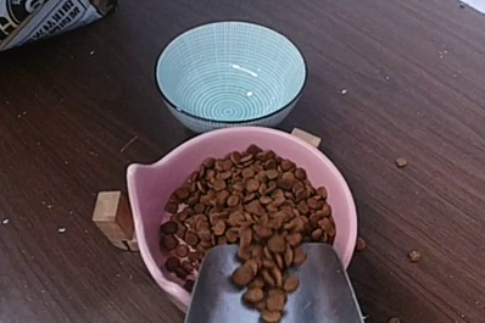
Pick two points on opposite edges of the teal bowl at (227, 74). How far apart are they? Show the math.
Actual size ≈ 11.0 cm
Opposite edges: (156, 81), (305, 69)
Size in the image = √((305 − 156)² + (81 − 69)²) = 149 px
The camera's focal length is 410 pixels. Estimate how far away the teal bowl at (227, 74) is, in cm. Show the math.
Depth = focal length × actual size / size in the image = 410 × 11.0 / 149 = 30.3 cm
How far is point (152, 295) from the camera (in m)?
0.253
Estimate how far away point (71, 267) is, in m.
0.257
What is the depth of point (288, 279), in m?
0.143
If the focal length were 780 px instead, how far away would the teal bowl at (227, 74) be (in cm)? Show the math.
Depth = focal length × actual size / size in the image = 780 × 11.0 / 149 = 57.6 cm
